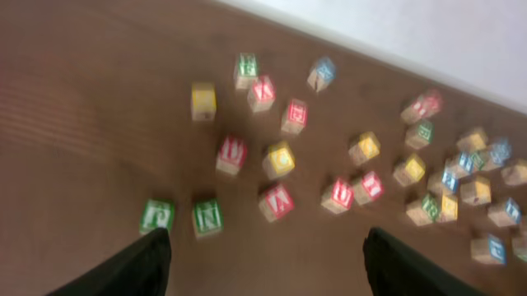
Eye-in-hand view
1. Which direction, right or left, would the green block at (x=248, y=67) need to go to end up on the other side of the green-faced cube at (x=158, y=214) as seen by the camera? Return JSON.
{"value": "left"}
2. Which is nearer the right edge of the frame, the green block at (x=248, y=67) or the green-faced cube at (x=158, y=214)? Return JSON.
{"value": "the green block"}
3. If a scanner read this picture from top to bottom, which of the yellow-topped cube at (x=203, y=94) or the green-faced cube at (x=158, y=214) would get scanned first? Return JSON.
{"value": "the yellow-topped cube"}
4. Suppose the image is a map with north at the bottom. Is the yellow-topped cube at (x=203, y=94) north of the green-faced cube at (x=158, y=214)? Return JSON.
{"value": "no"}
